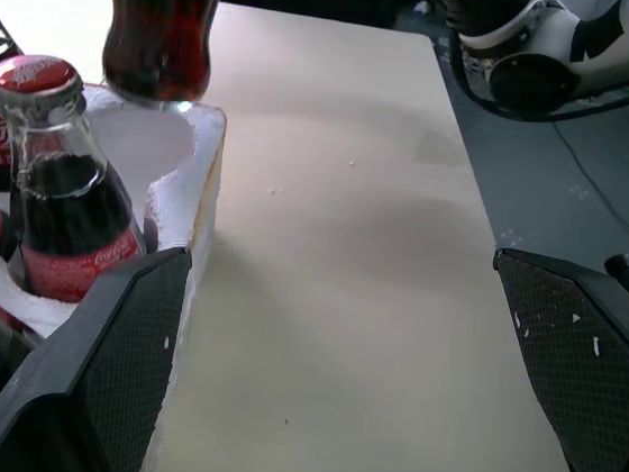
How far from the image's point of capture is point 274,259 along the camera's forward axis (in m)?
0.326

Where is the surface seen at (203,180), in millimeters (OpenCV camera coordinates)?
(-59, -30, 236)

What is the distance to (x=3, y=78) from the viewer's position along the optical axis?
0.454 feet

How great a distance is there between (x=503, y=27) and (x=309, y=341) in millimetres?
285

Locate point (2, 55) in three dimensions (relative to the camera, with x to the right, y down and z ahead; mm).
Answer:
(-158, -91, 216)

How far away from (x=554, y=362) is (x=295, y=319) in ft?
0.735

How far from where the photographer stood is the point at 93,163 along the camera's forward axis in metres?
0.171

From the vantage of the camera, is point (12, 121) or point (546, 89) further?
point (546, 89)

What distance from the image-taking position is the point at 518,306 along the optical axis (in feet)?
0.311

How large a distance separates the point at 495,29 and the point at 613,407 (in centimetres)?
35.7

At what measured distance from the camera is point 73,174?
0.164m

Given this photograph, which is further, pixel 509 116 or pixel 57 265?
pixel 509 116

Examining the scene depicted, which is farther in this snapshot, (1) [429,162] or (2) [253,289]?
(1) [429,162]

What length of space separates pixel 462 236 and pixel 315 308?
0.502 ft

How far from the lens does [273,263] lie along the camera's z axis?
32.3 centimetres

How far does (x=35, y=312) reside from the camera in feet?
0.583

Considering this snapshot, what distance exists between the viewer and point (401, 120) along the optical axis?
487mm

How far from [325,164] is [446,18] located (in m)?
0.159

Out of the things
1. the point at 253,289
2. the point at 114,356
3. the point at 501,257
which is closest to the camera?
the point at 114,356

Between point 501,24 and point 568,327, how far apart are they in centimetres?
34.3

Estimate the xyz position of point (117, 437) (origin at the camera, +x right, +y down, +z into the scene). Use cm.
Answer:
(-2.9, 3.0, 6.5)

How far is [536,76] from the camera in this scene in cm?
35.5

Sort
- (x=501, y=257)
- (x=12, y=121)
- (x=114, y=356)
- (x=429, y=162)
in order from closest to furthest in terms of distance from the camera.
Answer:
(x=114, y=356) < (x=501, y=257) < (x=12, y=121) < (x=429, y=162)
